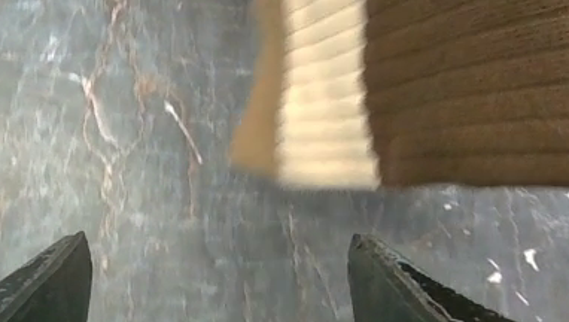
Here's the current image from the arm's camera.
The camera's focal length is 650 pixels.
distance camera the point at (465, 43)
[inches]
5.4 in
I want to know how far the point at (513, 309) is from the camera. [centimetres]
33.2 cm
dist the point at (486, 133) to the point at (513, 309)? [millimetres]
230 mm
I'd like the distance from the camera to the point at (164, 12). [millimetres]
321 mm
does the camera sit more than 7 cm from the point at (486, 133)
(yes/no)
yes
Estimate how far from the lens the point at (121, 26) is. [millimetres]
311 mm
